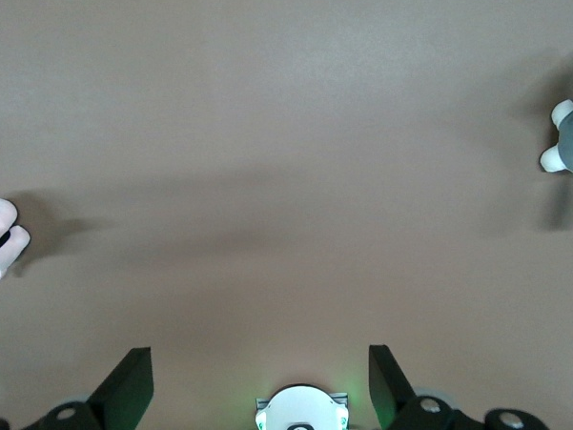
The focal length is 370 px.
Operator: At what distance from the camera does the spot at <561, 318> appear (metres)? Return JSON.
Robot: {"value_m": 0.682}
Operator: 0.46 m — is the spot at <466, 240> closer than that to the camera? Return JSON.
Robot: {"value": false}
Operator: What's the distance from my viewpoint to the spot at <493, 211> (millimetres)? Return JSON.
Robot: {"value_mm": 626}
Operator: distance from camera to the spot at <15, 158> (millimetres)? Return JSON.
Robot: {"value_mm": 611}
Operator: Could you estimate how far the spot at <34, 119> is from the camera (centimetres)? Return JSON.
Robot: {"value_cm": 59.3}
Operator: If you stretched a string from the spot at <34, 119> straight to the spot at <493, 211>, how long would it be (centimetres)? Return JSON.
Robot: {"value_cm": 77.6}
